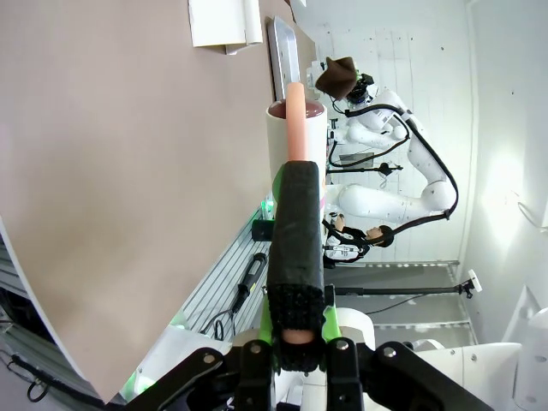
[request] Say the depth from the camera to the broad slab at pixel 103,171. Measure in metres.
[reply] about 0.262 m
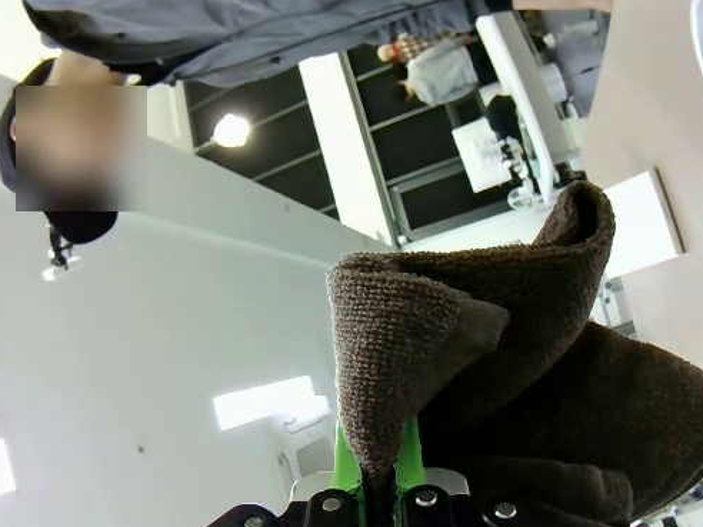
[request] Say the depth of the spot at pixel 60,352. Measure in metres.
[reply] about 1.747 m
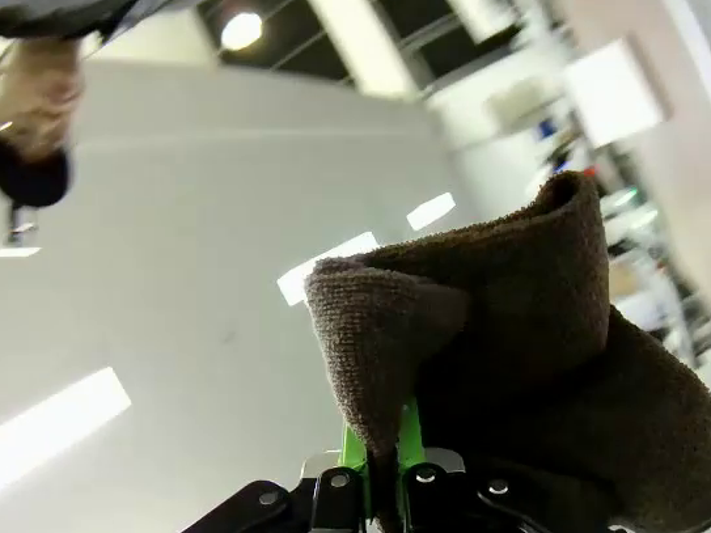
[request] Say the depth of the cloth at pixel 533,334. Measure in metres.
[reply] about 0.134 m
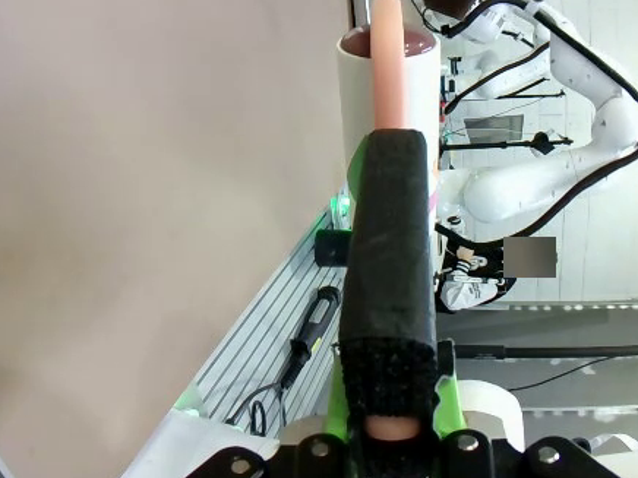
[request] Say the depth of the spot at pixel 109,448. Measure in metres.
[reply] about 0.304 m
